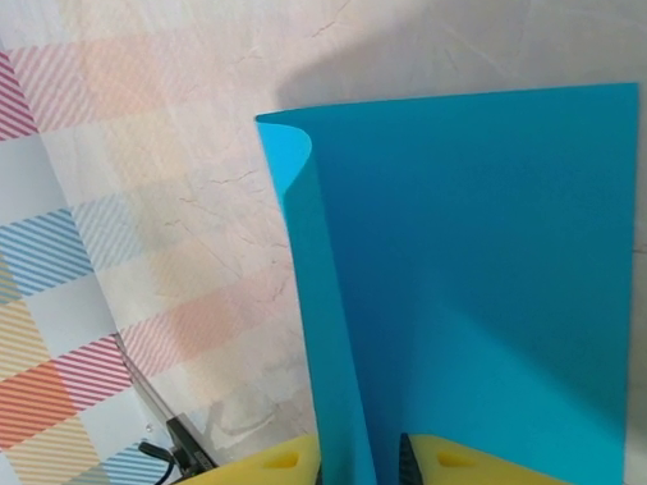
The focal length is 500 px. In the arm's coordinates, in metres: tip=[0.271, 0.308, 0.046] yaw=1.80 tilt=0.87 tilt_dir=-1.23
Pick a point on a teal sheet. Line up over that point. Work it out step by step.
Teal sheet: pixel (460, 225)
Going straight down, the gripper lands at: (481, 376)
Gap right in the picture ≈ -0.010 m
Gap up in the picture ≈ 0.033 m
Picture right, in the arm's axes = (cos(yaw), sin(yaw)) = (cos(1.80), sin(1.80)) = (-0.227, 0.974)
Picture up, in the arm's axes = (-sin(yaw), cos(yaw)) = (-0.974, -0.227)
Move = gap right × picture right + gap up × picture up = -0.010 × (-0.227, 0.974) + 0.033 × (-0.974, -0.227) = (-0.030, -0.017) m
Goal = tip + move = (0.271, 0.308) + (-0.030, -0.017) = (0.241, 0.291) m
Length of the move = √((-0.030)² + (-0.017)²) = 0.034 m
Lined up before moving (within 0.02 m)? 0.034 ≥ 0.02, so no
